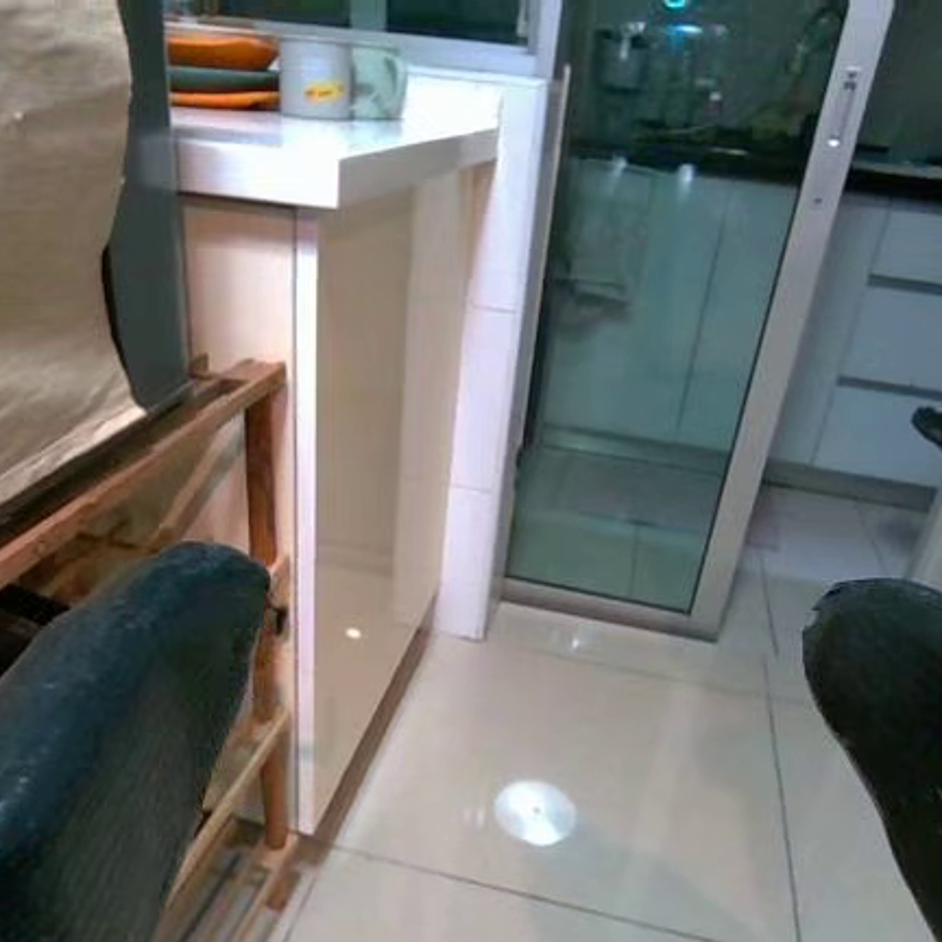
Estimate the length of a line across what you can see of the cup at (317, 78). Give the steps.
Physical size ≈ 7.6 cm
Edge pixels: (280, 78), (352, 78)
Apparent size = 352 − 280 = 72 px
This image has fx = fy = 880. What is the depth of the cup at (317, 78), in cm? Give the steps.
Distance from the camera = focal length × physical size / apparent size = 880 × 7.6 / 72 = 92.9 cm
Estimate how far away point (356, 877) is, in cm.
99.5
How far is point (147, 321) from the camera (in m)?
0.540
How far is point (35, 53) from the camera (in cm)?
38.6
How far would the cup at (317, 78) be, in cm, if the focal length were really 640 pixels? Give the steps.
Distance from the camera = focal length × physical size / apparent size = 640 × 7.6 / 72 = 67.6 cm
